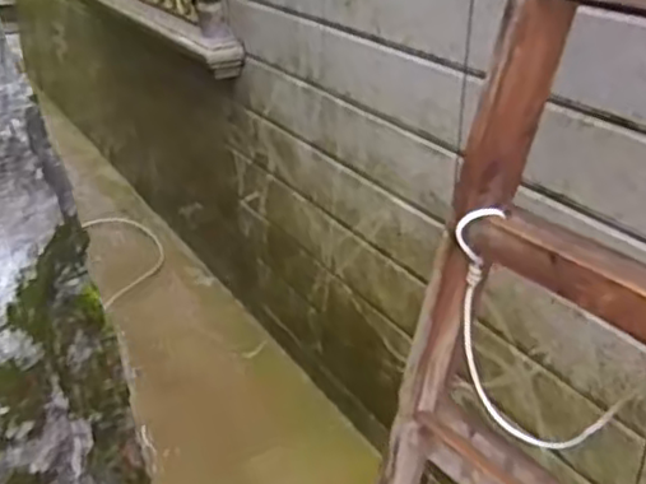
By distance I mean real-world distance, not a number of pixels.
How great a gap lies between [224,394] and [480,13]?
1.412 m

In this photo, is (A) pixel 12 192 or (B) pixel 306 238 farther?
(B) pixel 306 238

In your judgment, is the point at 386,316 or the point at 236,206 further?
the point at 236,206

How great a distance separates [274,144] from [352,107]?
1.386ft

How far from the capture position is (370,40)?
5.422 feet

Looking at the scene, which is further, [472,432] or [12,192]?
[472,432]

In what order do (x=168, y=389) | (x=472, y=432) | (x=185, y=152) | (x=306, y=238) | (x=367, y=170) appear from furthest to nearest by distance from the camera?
(x=185, y=152) → (x=168, y=389) → (x=306, y=238) → (x=367, y=170) → (x=472, y=432)

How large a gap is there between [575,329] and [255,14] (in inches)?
47.07

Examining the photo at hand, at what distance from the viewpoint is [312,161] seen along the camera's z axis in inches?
77.21

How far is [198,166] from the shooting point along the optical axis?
8.987ft

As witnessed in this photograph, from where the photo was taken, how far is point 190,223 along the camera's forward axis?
290.0cm

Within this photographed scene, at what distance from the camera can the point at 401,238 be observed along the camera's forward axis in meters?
1.672

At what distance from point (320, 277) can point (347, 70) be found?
1.832 feet

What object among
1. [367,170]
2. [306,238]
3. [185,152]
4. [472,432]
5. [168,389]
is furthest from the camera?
[185,152]

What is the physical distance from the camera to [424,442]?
1.148 meters

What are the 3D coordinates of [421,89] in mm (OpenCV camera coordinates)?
(191, -297, 1549)

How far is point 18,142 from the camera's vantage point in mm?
616

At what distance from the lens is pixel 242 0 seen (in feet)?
6.820

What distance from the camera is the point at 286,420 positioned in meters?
2.167

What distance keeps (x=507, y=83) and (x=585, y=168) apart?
0.327m

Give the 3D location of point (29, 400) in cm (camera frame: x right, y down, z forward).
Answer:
(-24.2, 13.1, 64.5)

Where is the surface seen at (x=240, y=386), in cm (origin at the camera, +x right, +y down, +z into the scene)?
(-24.6, 42.9, 233.3)

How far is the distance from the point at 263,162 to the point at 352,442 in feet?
2.644
